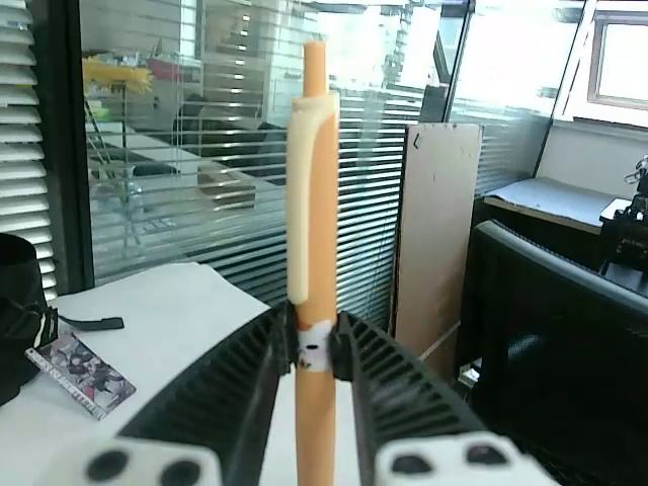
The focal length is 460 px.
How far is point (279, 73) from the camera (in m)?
0.75
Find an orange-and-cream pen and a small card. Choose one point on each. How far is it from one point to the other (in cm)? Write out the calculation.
Orange-and-cream pen: at (315, 203), depth ≈ 12.2 cm
Small card: at (80, 372), depth ≈ 45.4 cm
Difference across the image ≈ 28.3 cm
Depth difference = 45.4 − 12.2 = 33.2 cm
Straight-line distance = √(difference across the image² + depth difference²) = √(28.3² + 33.2²) = 43.6 cm
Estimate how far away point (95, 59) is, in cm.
55.7
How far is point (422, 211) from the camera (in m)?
1.08
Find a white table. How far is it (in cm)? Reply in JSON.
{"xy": [173, 324], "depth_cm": 58.2}
